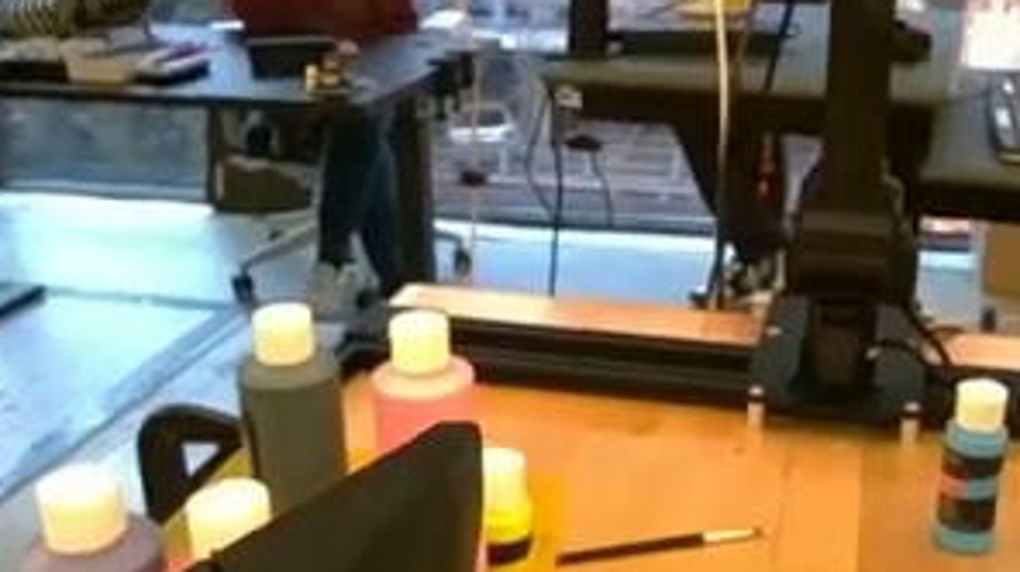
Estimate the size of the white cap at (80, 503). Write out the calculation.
Real size ≈ 3.2 cm
Opposite edges: (74, 466), (89, 554)
Size in pixels = √((89 − 74)² + (554 − 466)²) = 89 px
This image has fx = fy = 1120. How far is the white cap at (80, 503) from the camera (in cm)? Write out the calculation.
Distance = focal length × real size ÷ size in pixels = 1120 × 3.2 ÷ 89 = 40.3 cm
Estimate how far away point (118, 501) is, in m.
0.40
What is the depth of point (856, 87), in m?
0.68
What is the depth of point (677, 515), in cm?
68.1
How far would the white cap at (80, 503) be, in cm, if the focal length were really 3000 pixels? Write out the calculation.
Distance = focal length × real size ÷ size in pixels = 3000 × 3.2 ÷ 89 = 107.9 cm
